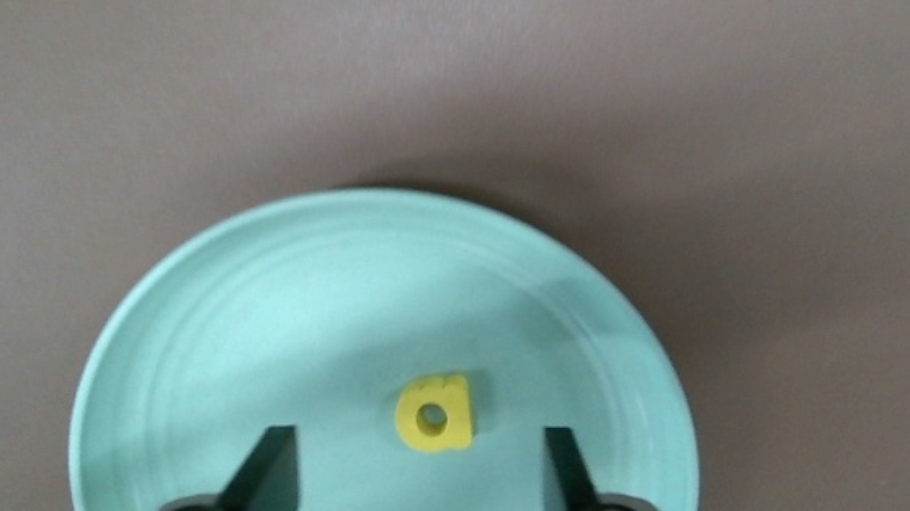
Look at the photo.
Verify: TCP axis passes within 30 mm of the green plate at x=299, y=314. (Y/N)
N

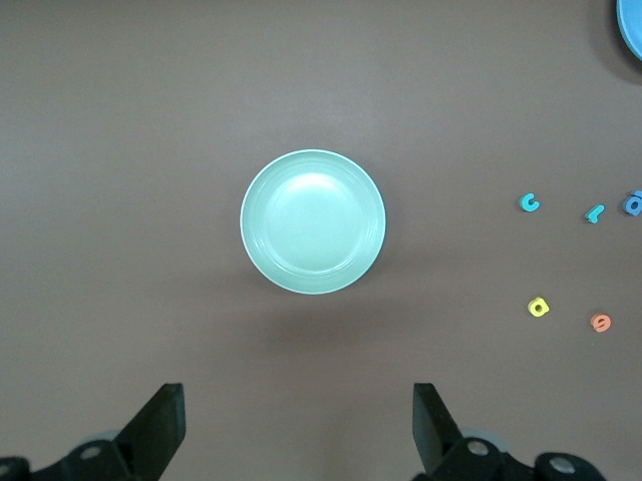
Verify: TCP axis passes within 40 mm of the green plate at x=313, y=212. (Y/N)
N

